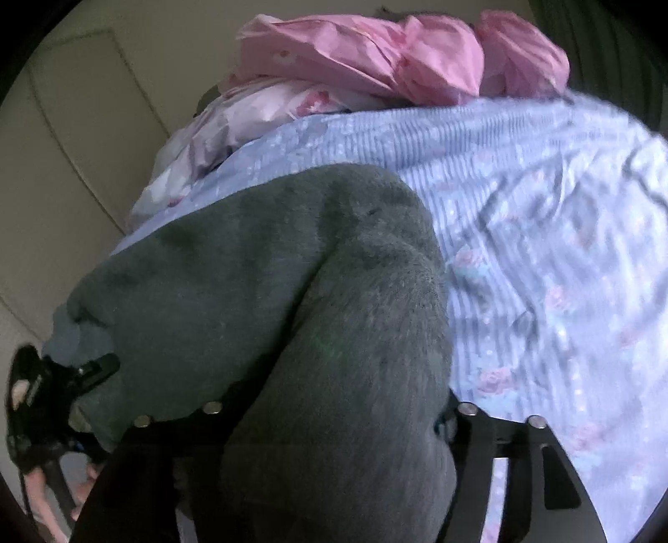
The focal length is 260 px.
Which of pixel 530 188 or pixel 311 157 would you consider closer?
pixel 530 188

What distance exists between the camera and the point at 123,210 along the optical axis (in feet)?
3.83

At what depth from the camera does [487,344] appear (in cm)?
12.4

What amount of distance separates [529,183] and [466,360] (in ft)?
0.61

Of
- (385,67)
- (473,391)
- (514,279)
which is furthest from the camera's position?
(385,67)

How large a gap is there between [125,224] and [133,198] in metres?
0.20

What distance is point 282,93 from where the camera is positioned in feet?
1.27

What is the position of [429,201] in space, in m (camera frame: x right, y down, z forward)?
(0.079, -0.074, 0.203)

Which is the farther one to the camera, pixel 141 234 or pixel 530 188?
pixel 141 234

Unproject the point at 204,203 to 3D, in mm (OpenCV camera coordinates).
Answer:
(-205, -130, 347)

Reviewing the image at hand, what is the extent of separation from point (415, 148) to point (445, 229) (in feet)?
0.36

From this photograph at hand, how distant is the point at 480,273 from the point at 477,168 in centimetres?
12.7

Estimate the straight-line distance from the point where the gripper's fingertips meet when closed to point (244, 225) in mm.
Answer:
99

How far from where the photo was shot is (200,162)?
0.48m

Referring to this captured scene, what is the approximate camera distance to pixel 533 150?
0.635 ft

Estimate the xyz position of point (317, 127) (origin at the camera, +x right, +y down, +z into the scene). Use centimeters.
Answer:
(-2.8, -23.0, 31.8)

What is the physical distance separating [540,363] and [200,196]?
1.612 feet

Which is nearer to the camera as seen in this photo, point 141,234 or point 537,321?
point 537,321

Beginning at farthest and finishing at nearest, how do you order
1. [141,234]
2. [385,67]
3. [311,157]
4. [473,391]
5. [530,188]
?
1. [141,234]
2. [385,67]
3. [311,157]
4. [530,188]
5. [473,391]

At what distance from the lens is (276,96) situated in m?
0.39

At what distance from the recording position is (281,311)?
0.13 meters

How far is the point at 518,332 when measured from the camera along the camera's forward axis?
0.12m

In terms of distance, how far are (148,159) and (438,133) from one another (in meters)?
2.01

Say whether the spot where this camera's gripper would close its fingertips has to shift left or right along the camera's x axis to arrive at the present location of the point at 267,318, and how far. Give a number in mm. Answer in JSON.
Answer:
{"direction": "left", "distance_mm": 37}

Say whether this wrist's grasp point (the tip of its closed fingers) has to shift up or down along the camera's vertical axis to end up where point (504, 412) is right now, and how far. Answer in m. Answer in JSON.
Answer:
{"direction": "down", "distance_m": 0.026}

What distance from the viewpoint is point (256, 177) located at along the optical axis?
0.30 m

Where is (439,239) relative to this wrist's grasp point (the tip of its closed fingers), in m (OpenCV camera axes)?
(0.075, -0.073, 0.052)
